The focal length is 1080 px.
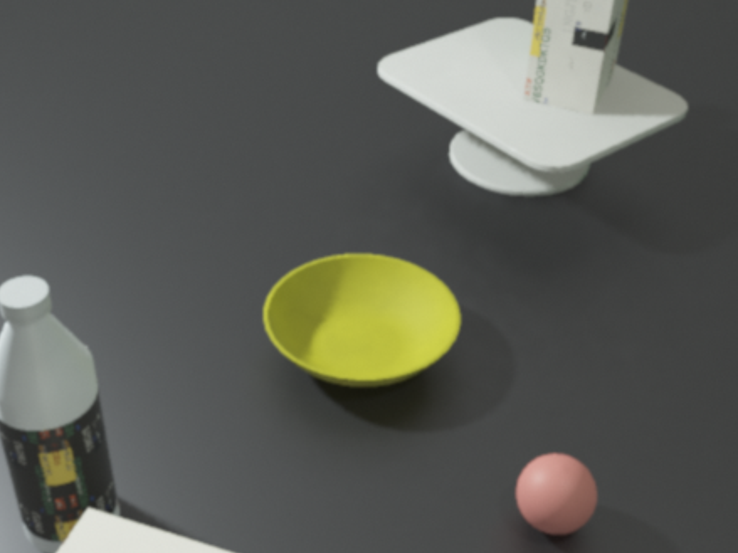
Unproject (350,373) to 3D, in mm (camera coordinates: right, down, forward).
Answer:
(-15, 82, 904)

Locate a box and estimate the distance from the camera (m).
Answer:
[579, 22], 1.040 m

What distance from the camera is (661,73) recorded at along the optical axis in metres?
1.368

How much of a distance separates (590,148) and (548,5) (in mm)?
143

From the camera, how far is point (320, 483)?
2.666 feet

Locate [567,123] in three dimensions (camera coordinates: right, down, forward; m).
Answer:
(0.197, -0.151, 1.074)

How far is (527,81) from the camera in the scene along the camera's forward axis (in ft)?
3.597

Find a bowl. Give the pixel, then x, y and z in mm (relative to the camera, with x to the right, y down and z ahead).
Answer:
(362,318), at (-6, 38, 962)

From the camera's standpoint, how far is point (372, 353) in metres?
0.925

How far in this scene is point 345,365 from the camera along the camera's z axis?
2.992ft

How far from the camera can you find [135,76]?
51.94 inches

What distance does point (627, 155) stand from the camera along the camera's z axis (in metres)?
1.207

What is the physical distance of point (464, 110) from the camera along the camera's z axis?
3.574 ft

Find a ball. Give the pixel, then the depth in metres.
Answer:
[557,495], 0.747 metres

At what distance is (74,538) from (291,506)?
264mm
